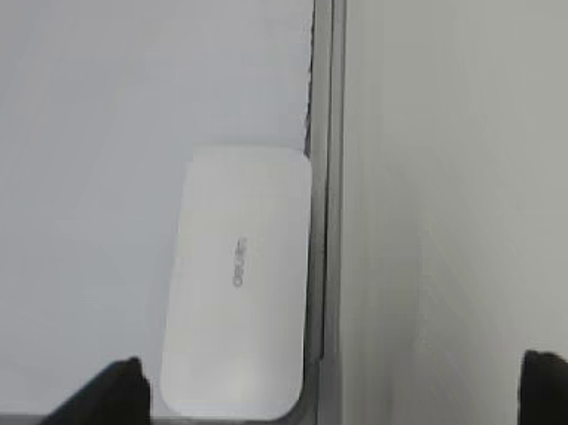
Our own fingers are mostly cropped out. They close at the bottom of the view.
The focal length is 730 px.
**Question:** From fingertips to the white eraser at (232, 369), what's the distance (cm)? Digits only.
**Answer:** 19.9

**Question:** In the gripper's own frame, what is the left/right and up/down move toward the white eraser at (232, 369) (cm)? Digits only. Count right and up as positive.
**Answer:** [-4.0, -10.2]

